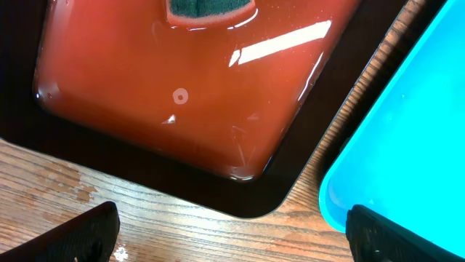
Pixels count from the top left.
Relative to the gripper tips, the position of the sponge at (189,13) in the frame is higher.
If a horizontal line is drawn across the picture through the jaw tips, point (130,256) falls below it.
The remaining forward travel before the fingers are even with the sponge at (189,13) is 8 cm.
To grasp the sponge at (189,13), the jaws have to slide left.
